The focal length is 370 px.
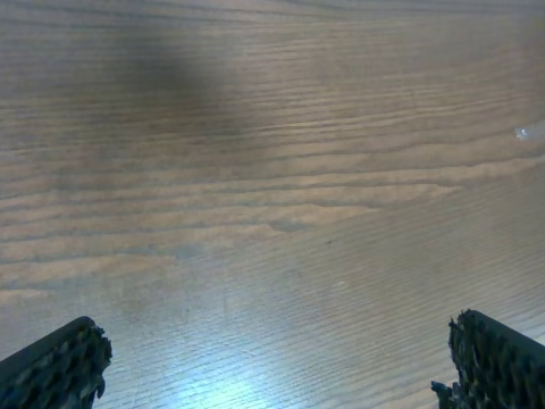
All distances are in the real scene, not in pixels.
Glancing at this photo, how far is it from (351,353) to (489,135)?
10.91 inches

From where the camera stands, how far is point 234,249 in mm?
294

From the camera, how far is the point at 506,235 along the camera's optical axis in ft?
1.251

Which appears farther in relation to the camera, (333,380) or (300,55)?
(300,55)

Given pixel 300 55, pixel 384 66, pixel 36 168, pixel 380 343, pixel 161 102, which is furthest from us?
pixel 384 66

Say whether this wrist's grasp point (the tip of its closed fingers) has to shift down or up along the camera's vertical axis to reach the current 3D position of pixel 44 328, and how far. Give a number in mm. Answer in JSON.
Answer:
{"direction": "down", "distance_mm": 50}

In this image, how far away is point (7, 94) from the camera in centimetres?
26.2

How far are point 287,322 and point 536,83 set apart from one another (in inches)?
16.11

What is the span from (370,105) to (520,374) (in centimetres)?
31.7

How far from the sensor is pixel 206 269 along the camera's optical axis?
0.934 feet

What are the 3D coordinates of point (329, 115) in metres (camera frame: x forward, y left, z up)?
(0.339, -0.053, 0.082)

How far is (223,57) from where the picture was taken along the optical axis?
12.46 inches

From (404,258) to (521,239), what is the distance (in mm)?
151

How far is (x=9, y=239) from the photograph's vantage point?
24.9 cm

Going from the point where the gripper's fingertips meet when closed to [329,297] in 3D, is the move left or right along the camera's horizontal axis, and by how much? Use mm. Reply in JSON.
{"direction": "right", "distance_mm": 48}

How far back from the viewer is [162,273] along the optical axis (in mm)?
275

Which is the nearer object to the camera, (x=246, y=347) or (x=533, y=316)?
(x=246, y=347)

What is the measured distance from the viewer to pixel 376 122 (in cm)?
35.3

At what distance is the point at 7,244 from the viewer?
0.813ft

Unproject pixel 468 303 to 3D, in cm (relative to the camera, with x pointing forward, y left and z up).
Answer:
(35.3, -19.0, -9.6)

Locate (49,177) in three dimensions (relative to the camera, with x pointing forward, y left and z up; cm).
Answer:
(26.2, 15.8, 1.9)

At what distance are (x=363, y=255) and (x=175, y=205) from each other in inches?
6.60

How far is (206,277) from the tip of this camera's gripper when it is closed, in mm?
197

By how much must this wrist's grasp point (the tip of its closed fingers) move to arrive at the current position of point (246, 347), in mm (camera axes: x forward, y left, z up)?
(189, 20, -76)

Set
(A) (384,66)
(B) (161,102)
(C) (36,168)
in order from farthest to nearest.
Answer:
1. (A) (384,66)
2. (B) (161,102)
3. (C) (36,168)

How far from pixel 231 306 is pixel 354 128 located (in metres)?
0.194
